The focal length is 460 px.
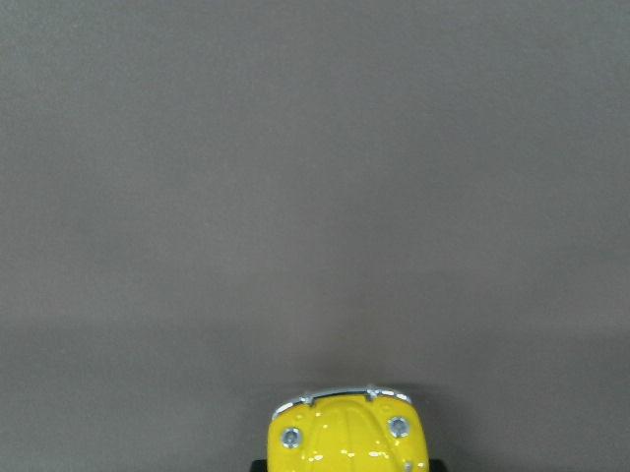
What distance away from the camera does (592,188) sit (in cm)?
15.9

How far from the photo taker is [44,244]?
0.509 ft

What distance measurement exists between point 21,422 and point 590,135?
22.7cm

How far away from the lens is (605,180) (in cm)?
15.9

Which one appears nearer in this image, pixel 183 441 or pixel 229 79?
pixel 229 79

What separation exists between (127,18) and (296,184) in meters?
0.074

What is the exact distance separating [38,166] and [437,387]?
0.160 meters

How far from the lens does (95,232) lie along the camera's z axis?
0.155m

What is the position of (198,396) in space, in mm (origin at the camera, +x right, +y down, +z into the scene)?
(-43, 59, 168)

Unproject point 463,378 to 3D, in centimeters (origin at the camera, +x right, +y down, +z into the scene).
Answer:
(5.6, 5.3, 17.2)

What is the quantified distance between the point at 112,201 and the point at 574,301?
0.167 meters

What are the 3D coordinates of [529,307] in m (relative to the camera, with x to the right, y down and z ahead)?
(0.078, 0.025, 0.167)

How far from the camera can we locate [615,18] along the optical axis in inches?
5.85

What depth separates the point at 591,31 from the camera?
0.489 ft

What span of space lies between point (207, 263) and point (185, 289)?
0.012m

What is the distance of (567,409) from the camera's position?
17.6 centimetres

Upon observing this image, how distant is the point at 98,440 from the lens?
0.170 meters

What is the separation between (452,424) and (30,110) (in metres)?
0.185

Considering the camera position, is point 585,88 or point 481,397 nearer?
point 585,88

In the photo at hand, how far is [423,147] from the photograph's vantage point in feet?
0.506
